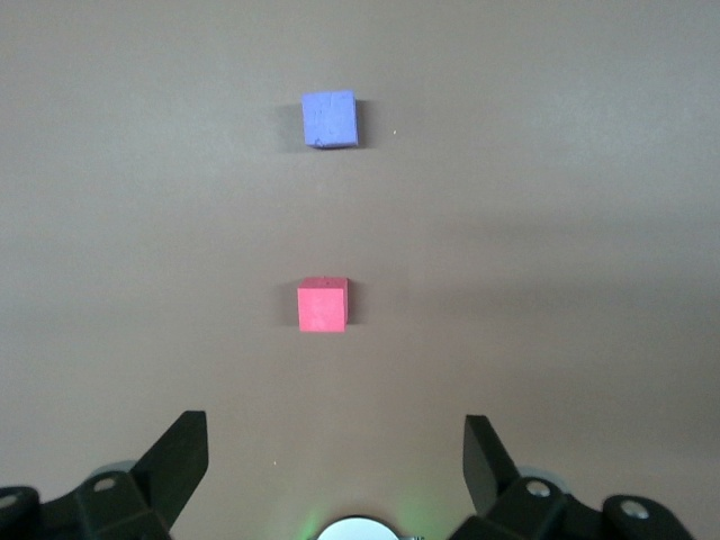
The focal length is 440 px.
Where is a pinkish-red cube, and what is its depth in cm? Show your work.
Position in the image: (322, 305)
Edge pixels: (322, 277), (322, 332)
Size in pixels = 332 - 277 = 55 px
Real size: about 7.5 cm
Distance = focal length * real size / size in pixels = 440 * 7.5 / 55 = 60.0 cm
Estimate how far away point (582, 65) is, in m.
0.542
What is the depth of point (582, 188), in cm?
57.5
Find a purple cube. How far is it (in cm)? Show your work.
Position in the image: (329, 118)
Edge pixels: (328, 92), (331, 148)
Size in pixels = sqrt((331 - 328)^2 + (148 - 92)^2) = 56 px
Real size: about 6.3 cm
Distance = focal length * real size / size in pixels = 440 * 6.3 / 56 = 49.5 cm
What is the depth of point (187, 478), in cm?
13.5
